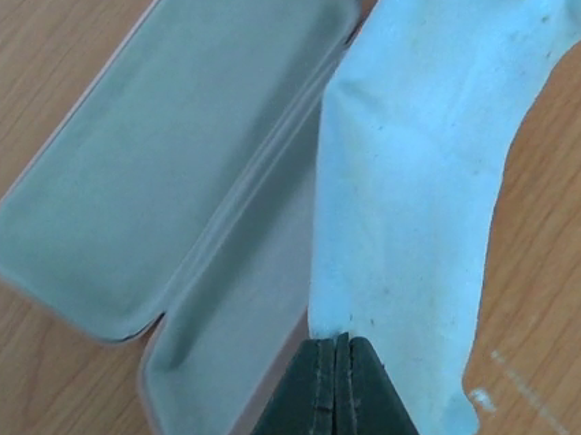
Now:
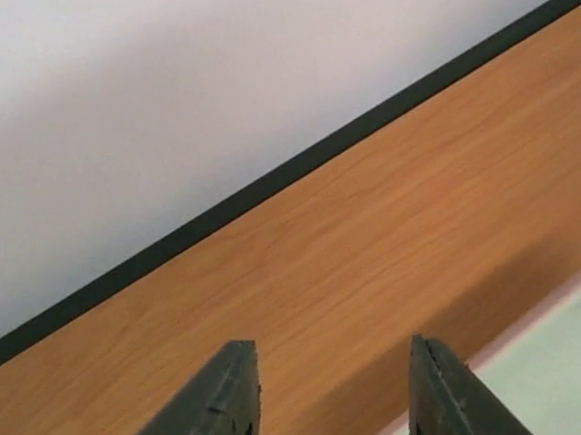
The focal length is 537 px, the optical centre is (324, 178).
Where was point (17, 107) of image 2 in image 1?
out of view
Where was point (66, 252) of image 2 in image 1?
out of view
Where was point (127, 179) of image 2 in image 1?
out of view
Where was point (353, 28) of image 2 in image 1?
out of view
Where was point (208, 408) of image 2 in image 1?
on the gripper
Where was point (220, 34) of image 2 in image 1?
out of view
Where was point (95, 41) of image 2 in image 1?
out of view
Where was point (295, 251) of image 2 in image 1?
out of view
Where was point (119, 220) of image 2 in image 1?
out of view
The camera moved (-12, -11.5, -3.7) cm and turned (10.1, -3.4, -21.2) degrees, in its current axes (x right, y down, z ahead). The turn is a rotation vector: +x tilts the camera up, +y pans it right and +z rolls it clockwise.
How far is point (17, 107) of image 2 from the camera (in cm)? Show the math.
Match in image 1: out of view, so can't triangulate
Depth by eye ≈ 27.5 cm
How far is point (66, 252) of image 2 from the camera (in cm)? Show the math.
Match in image 1: out of view, so can't triangulate
Depth by eye ≈ 35.2 cm
